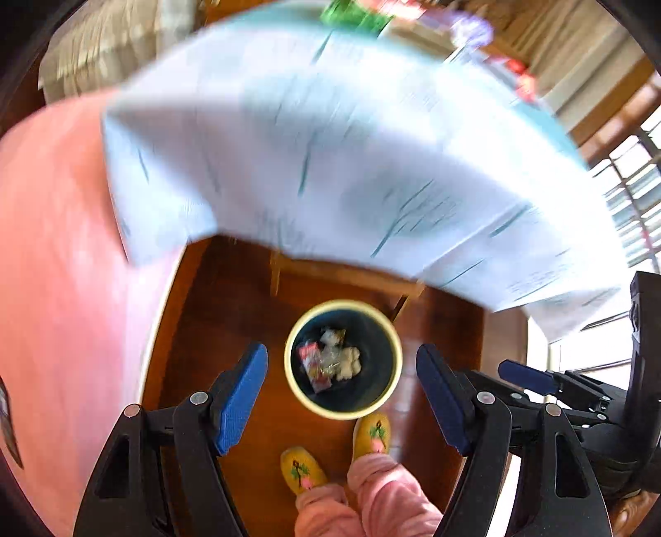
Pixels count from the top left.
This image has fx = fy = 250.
In this image, which is closer: the red wrapper @ (310, 365) or the round trash bin @ (394, 351)? Tell me briefly.
Answer:
It's the round trash bin.
For the spot at pixel (448, 243) and the spot at pixel (388, 207), how much farther from the camera is the first? Tell me briefly.
Answer:
by 3.1 cm
Of the two, the spot at pixel (282, 234) and the spot at pixel (458, 316), which is closest to the camera? Tell me briefly.
Answer:
The spot at pixel (282, 234), I think.
Looking at this photo, is the spot at pixel (416, 301) or the spot at pixel (344, 443) farther from where the picture was taken? Tell me briefly.
Answer:
My answer is the spot at pixel (416, 301).
How far off is the spot at pixel (388, 248) from whoever took this picture? Tell me briefly.
Answer:
Close to 25.3 cm.
